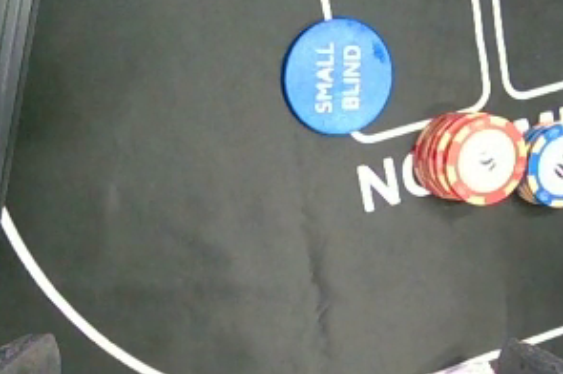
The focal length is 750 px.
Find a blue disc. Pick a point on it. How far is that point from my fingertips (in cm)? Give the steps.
Where the fingertips would meet: pixel (276, 356), depth ~ 14.9 cm
Blue disc: pixel (340, 63), depth ~ 32.1 cm
Ahead = object depth - fingertip depth = 32.1 - 14.9 = 17.2 cm
Right of the fingertips ~ 2.5 cm
Down from the fingertips ~ -10.4 cm
Straight-line distance = sqrt(ahead**2 + right**2 + down**2) = sqrt(17.2**2 + 2.5**2 + (-10.4)**2) = 20.3 cm
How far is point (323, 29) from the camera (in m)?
0.315
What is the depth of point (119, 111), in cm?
30.5
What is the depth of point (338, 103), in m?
0.325
